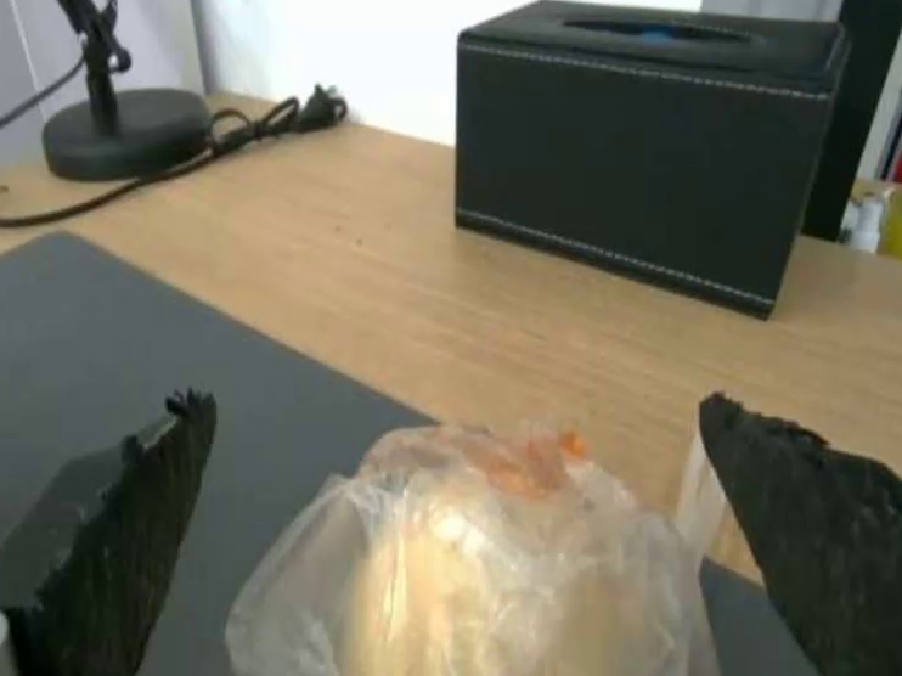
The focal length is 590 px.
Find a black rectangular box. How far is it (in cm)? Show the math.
Pixel: (653, 146)
Edges: (456, 77), (815, 175)
Size in the image = √((815 - 456)² + (175 - 77)²) = 372 px
True size ≈ 20.2 cm
Distance from the camera = focal length × true size / size in the image = 590 × 20.2 / 372 = 32.0 cm
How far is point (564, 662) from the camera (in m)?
0.12
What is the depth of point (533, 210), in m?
0.38
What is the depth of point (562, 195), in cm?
36.1
